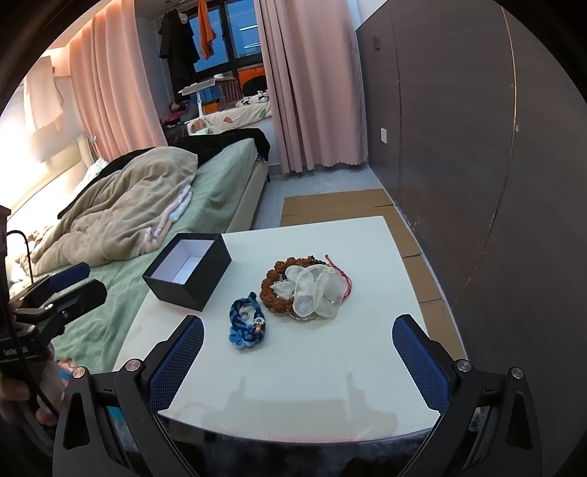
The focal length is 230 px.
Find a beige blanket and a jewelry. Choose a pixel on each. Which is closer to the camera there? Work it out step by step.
Beige blanket: at (121, 219), depth ≈ 48.2 cm
Jewelry: at (243, 335), depth ≈ 25.7 cm
Comparison: 25.7 < 48.2
Answer: jewelry
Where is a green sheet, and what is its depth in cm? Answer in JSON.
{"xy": [206, 212], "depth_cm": 65.7}
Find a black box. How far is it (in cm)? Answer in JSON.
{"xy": [186, 259], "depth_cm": 40.5}
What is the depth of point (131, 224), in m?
0.48
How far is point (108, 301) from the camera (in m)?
0.35
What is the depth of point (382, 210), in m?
1.22
